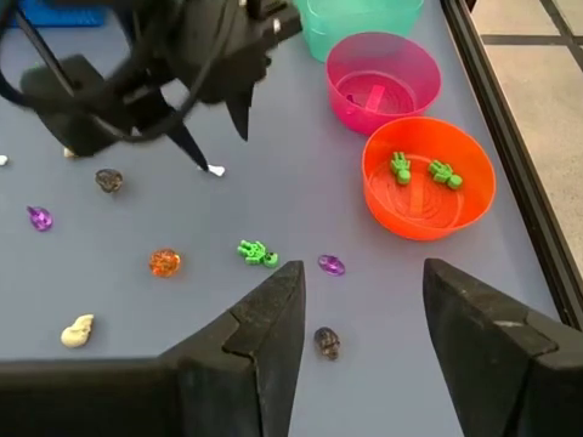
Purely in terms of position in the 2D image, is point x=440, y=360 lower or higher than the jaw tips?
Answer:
lower
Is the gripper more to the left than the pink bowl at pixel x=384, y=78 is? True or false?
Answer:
true
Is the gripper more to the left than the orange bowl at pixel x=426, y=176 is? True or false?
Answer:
true
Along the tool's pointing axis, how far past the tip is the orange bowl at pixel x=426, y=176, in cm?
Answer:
28.3 centimeters
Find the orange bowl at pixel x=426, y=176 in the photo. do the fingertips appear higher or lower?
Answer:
lower
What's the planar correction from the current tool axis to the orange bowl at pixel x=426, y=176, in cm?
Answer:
right 8.8 centimeters and down 4.5 centimeters
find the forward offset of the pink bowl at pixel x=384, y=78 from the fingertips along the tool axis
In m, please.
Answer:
0.379 meters
